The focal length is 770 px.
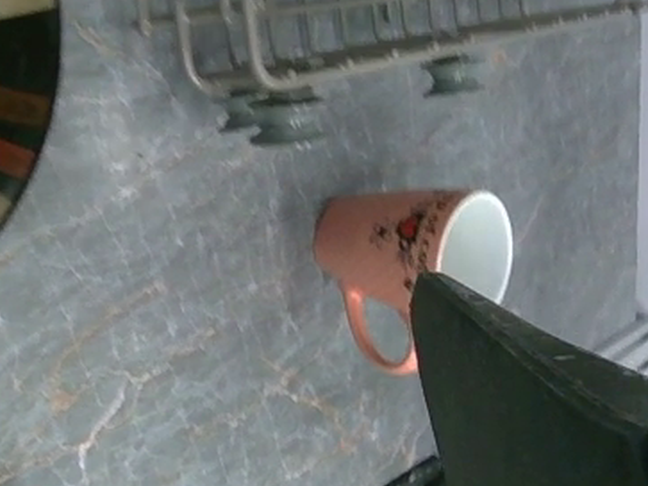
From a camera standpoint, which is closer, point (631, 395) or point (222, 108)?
point (631, 395)

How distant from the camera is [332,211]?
1.422 ft

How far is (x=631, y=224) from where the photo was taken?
781 mm

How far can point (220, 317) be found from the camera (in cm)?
39.2

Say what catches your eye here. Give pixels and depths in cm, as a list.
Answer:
- salmon-pink mug [404,254]: 38.6 cm

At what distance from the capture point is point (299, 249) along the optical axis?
43.0 centimetres

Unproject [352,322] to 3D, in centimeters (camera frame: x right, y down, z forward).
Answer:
(1.3, 4.2, 42.9)

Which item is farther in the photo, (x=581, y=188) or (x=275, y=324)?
(x=581, y=188)

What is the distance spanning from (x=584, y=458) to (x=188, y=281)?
0.298 meters

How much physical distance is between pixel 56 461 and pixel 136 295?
8.1 centimetres

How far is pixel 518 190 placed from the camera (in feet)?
2.000

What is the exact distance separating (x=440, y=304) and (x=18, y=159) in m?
0.191

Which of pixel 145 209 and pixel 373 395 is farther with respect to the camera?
pixel 373 395

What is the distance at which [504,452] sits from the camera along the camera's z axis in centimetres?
11.2

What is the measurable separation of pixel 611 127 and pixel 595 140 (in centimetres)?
3.4

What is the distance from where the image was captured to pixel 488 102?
0.562 m

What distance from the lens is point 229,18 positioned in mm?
366

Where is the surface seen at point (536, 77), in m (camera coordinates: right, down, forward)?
(0.158, -0.127, 0.612)
